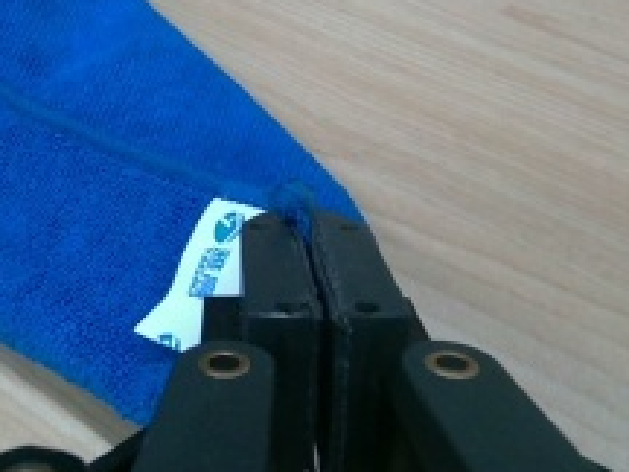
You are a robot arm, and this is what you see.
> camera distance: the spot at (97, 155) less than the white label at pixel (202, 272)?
no
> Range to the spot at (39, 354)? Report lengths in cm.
15.9 cm
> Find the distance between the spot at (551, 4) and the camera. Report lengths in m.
0.237 m
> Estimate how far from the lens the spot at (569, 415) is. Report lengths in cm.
15.3 cm
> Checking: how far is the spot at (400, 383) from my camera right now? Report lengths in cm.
7.1 cm
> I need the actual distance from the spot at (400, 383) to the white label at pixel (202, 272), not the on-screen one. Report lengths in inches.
4.0 in
